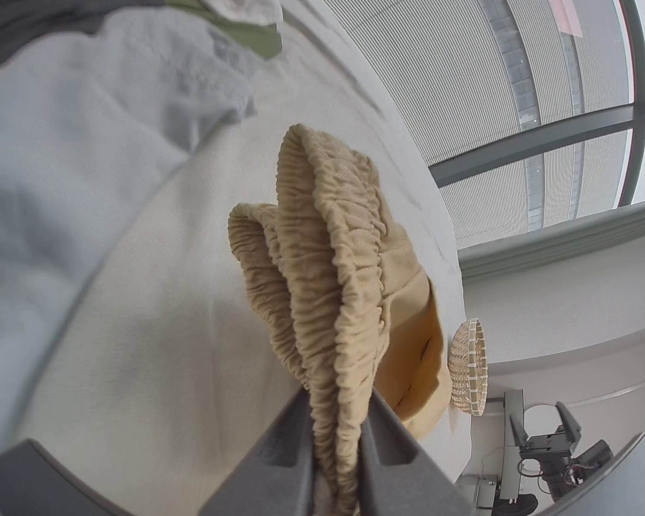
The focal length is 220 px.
How much distance separates the camera from the spot at pixel column 195, row 176? Reply in plain English. -> 12.7 centimeters, roughly.
Depth of the spot at pixel column 429, row 127 from the viewer? Reply in plain English. -> Approximately 106.7 centimeters.
Does the camera see the spot at pixel column 355, row 83 at a greater distance than the spot at pixel column 132, row 286? (Y/N) -> Y
what's the real distance the spot at pixel column 195, row 176 to the spot at pixel column 429, row 127
Reply in plain English. -> My estimate is 134.7 centimeters.
Estimate the true distance between the spot at pixel column 132, row 286 and the spot at pixel column 200, row 354. Reply in plain English. -> Roughly 5.0 centimeters in a straight line.
How far off is the spot at pixel column 200, row 354 from whoever took this picture? Reply in plain English. -> I'd say 10.6 centimeters.
Work out how far the spot at pixel column 473, row 231 is from the camera's viewpoint. Reply in plain English. -> 147.5 centimeters from the camera.
